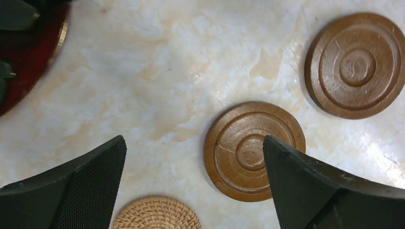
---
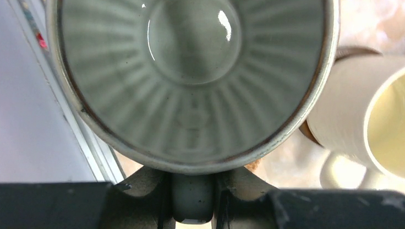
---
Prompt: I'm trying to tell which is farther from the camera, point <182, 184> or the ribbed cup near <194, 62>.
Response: the ribbed cup near <194, 62>

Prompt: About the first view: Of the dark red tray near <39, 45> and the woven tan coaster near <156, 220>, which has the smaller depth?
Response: the dark red tray

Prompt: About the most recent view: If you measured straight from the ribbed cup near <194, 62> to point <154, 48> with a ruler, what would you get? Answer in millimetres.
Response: 22 mm

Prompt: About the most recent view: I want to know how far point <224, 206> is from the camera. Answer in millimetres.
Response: 84 mm

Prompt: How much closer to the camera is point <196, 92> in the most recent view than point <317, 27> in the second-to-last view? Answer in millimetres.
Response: 124 mm

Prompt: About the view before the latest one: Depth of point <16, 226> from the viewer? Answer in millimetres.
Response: 56 mm

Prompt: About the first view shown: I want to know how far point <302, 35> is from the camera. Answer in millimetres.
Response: 247 mm

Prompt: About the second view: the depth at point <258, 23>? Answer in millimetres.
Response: 112 mm

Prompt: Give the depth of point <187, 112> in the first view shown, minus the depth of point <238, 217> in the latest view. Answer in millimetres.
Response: 185 mm

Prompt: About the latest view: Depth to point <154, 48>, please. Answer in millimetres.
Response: 124 mm

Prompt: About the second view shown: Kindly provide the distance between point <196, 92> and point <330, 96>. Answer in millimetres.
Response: 141 mm

